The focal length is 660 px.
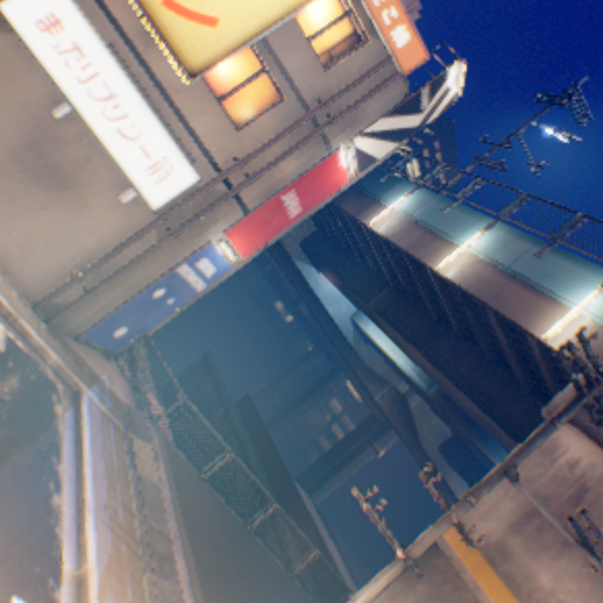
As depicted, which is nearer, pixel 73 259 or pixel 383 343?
pixel 73 259

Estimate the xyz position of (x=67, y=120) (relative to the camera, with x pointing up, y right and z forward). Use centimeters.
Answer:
(454, -576, 1612)

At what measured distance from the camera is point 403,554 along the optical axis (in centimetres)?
1046

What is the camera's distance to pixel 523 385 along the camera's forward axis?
63.7 feet

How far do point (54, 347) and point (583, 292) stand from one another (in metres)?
12.9

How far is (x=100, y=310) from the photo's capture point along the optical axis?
18.4m

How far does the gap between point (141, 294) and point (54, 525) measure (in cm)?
776

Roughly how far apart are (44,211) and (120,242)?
2.03 m

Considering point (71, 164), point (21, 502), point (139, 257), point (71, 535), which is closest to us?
point (21, 502)

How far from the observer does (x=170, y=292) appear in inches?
787

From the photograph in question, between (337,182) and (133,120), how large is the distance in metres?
7.19

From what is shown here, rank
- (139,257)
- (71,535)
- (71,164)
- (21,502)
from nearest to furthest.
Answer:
(21,502) < (71,535) < (71,164) < (139,257)

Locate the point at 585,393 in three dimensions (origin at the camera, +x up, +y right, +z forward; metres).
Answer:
(-1.41, 4.68, 11.09)

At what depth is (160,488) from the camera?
1687cm

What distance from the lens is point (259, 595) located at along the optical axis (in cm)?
1895

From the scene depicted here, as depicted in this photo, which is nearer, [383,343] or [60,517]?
[60,517]

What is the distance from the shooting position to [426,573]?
12714 millimetres

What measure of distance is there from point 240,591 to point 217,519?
99.3 inches

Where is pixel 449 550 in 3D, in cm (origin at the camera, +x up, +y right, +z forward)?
(-422, 267, 1272)

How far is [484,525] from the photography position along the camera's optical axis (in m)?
12.6

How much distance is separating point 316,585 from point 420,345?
9289 millimetres

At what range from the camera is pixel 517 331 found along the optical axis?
18333 mm
